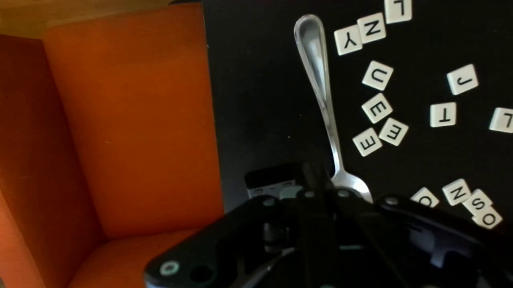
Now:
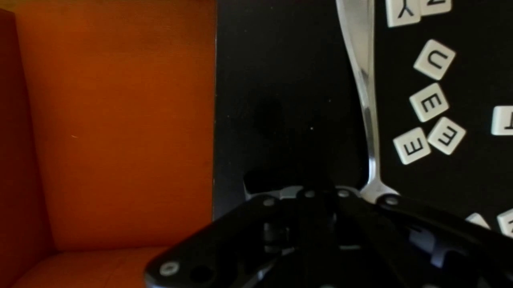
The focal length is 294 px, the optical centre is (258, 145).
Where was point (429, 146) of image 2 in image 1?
[381, 141]
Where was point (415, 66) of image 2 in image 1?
[363, 82]
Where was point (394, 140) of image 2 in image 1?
[353, 139]
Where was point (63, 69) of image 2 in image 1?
[89, 85]
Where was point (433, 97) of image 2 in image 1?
[379, 104]
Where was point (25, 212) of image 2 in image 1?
[77, 209]
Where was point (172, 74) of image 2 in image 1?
[183, 77]
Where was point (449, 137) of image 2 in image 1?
[396, 133]
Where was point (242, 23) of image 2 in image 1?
[227, 66]
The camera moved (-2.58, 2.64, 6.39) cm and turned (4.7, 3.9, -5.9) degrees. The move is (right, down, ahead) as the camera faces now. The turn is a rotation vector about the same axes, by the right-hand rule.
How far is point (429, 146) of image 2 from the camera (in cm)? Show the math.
In image 1: (381, 141)
Lens distortion: small
Corrected for the turn = (381, 141) rotated by (-4.7, -3.9, 5.9) degrees = (357, 176)
Parallax in x = 357 - 429 = -72 px
Pixels from centre = 357 - 258 = 99 px
Depth = (focal length × move right - pixels from centre × move ahead) / parallax = (294 × (-2.58) - 99 × 6.39) / (-72) = (-758.52 - 632.61) / (-72) = -1391.13 / (-72) = 19.3 cm
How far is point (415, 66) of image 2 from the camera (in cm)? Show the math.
In image 1: (363, 82)
Lens distortion: small
Corrected for the turn = (363, 82) rotated by (-4.7, -3.9, 5.9) degrees = (344, 118)
Parallax in x = 344 - 415 = -71 px
Pixels from centre = 344 - 258 = 86 px
Depth = (focal length × move right - pixels from centre × move ahead) / parallax = (294 × (-2.58) - 86 × 6.39) / (-71) = (-758.52 - 549.54) / (-71) = -1308.06 / (-71) = 18.4 cm
